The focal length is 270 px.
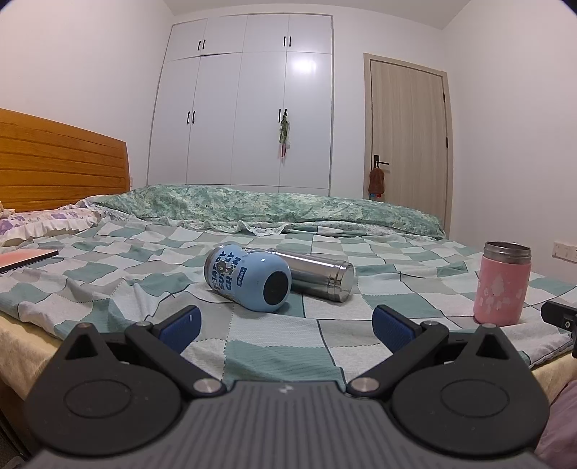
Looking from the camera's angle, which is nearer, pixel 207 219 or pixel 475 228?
pixel 207 219

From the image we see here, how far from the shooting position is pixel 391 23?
2.04 meters

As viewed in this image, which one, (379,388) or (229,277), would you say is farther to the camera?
(229,277)

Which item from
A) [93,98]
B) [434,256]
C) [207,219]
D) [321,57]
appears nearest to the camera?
[434,256]

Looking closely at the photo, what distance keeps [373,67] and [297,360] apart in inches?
107.55

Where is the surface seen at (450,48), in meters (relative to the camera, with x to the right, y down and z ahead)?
(1.729, -2.063, 1.952)

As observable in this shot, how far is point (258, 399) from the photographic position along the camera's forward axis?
0.06m

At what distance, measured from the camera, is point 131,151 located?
1997mm

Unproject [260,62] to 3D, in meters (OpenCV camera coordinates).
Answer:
(-0.274, -1.678, 2.152)

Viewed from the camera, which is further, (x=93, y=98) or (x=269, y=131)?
(x=269, y=131)

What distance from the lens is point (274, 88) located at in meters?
2.19

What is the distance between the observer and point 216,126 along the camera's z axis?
2.25m

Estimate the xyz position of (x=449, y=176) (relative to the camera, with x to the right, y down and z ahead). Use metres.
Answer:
(1.565, -0.618, 2.262)

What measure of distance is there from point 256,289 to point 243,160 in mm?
2130

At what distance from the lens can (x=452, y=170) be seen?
225.4 centimetres

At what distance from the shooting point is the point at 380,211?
1.16 meters

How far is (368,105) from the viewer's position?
219.2cm

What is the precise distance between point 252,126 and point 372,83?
1.21 metres

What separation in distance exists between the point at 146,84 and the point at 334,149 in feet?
6.26

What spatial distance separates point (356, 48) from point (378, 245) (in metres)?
2.26

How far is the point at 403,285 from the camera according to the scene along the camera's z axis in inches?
18.96

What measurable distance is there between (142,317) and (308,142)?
2217 millimetres

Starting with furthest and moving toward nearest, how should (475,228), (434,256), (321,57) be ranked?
1. (321,57)
2. (475,228)
3. (434,256)
